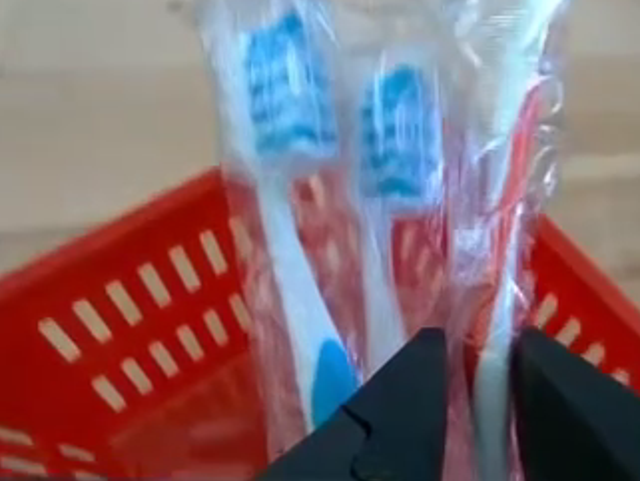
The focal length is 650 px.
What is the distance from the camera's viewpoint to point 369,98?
0.420 feet

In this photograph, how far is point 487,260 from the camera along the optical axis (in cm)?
11.0

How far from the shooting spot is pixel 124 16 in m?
0.244

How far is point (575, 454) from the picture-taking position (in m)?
0.069

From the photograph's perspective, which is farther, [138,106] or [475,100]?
[138,106]

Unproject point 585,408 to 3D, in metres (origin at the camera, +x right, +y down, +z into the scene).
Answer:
(0.031, 0.019, 0.071)

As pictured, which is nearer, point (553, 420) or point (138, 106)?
point (553, 420)

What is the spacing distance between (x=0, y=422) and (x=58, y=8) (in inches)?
6.66

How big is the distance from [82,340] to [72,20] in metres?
0.146

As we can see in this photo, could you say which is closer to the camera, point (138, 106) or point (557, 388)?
point (557, 388)

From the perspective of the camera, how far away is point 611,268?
0.608 ft

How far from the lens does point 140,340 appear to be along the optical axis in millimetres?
154

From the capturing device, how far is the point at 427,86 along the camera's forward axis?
12.8 cm

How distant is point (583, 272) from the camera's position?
122 mm

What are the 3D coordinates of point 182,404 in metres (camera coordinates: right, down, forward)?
(-0.034, 0.041, 0.169)

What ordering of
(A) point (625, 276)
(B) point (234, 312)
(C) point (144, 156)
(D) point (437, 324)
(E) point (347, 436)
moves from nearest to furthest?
(E) point (347, 436), (D) point (437, 324), (B) point (234, 312), (A) point (625, 276), (C) point (144, 156)

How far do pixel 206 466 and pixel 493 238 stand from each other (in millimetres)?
94

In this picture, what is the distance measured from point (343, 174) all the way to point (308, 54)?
24 millimetres

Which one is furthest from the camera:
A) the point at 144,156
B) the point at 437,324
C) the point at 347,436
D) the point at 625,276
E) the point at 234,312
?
the point at 144,156

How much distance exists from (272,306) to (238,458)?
5.9cm

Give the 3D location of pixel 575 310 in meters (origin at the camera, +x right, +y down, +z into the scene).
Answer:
(0.052, 0.014, 0.126)

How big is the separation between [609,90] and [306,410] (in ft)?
0.564

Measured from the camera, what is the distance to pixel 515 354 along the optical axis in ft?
0.312
